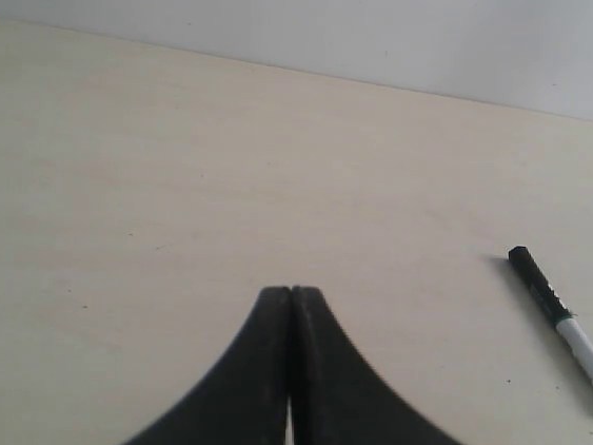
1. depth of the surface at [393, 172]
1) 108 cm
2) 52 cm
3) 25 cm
2) 52 cm
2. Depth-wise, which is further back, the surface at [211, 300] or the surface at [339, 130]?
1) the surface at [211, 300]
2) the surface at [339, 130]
2) the surface at [339, 130]
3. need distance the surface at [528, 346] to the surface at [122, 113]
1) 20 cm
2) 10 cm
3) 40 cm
3) 40 cm
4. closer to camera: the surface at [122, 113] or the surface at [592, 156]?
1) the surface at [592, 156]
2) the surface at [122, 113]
2) the surface at [122, 113]
